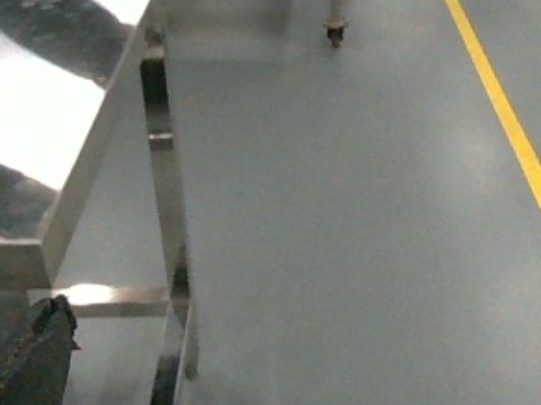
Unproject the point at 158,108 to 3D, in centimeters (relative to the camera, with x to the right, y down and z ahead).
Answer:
(-15.8, -13.5, 105.7)

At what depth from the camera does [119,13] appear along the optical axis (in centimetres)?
79.2

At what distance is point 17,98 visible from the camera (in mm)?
623

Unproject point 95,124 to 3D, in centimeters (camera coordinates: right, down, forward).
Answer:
(-13.7, -6.2, 58.8)

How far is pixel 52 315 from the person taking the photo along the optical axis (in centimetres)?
9.7

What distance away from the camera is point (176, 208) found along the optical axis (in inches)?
46.90

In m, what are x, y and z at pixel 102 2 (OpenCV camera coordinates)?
(-0.186, -0.223, 0.821)

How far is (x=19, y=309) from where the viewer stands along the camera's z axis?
48.7cm

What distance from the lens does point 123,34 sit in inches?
29.17

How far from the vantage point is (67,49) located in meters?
0.712

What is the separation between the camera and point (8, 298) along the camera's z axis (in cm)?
48.1

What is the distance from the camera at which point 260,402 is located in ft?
4.497
